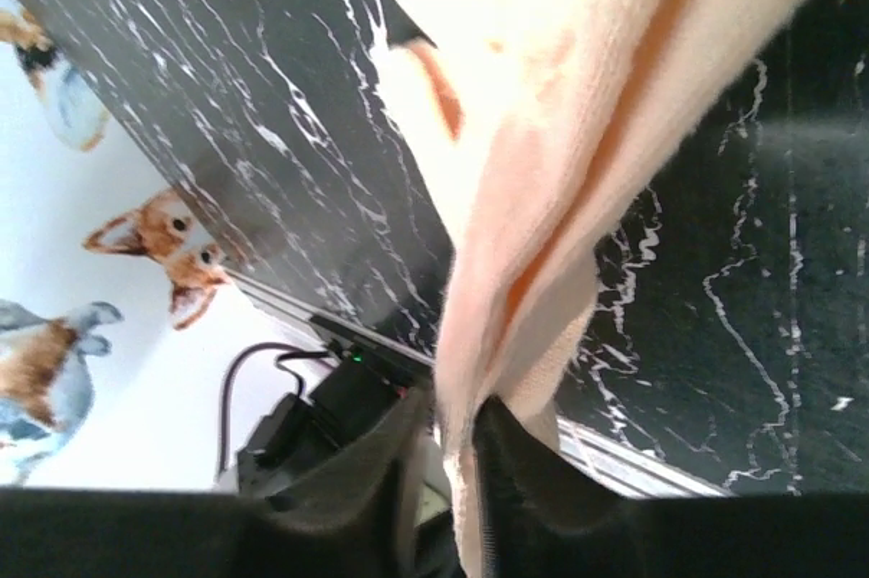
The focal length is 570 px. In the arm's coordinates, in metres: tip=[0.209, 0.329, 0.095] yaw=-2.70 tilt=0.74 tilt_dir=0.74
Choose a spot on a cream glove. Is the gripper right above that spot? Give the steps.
Cream glove: pixel (561, 86)
Spot straight below the gripper: (620, 222)
Error right in the picture ≈ -0.012 m
Error up in the picture ≈ 0.061 m
Picture right, in the arm's axes = (cos(yaw), sin(yaw)) = (cos(-2.70), sin(-2.70)) = (-0.904, -0.427)
Picture up, in the arm's axes = (-sin(yaw), cos(yaw)) = (0.427, -0.904)
Move = error right · picture right + error up · picture up = -0.012 · (-0.904, -0.427) + 0.061 · (0.427, -0.904) = (0.037, -0.050) m
Goal = tip + move = (0.209, 0.329) + (0.037, -0.050) = (0.246, 0.279) m
Length of the move = √(0.037² + (-0.050)²) = 0.062 m
Lined up (within 0.02 m)? 0.062 ≥ 0.02, so no
